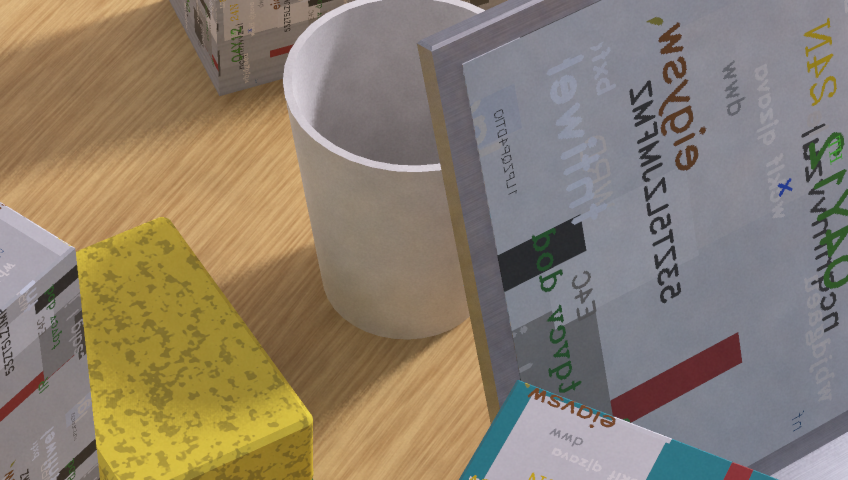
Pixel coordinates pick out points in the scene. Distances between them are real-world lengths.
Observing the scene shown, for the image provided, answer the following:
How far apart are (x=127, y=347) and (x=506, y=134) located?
7.14 inches

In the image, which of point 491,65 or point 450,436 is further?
point 450,436

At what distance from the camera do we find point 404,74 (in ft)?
3.16

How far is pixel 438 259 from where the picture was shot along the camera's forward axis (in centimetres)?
93.2

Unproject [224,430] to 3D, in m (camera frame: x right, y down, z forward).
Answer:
(-0.066, 0.063, 0.889)

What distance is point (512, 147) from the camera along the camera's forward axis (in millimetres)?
803

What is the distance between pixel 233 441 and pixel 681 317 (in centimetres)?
15.3

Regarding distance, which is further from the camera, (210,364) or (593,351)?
(210,364)

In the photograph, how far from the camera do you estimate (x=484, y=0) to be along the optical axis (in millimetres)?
1073

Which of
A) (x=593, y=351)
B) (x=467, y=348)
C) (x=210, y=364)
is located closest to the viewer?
(x=593, y=351)

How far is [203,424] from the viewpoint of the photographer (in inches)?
35.06

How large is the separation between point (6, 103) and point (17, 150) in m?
0.03

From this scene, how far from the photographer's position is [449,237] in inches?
36.31

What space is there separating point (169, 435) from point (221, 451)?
0.061 ft

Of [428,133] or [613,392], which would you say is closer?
[613,392]

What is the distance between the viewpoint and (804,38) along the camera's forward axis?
2.797 ft

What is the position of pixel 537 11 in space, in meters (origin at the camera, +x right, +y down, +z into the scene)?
(0.033, -0.067, 0.790)

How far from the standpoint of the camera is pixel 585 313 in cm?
84.4

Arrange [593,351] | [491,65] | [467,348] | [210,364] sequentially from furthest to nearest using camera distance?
[467,348] → [210,364] → [593,351] → [491,65]

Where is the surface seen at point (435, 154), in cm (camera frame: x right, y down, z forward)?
(0.4, -3.1, 98.6)

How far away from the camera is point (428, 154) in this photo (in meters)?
0.99

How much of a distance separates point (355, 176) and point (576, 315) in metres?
0.10

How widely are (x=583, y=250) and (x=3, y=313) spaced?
19.4 cm
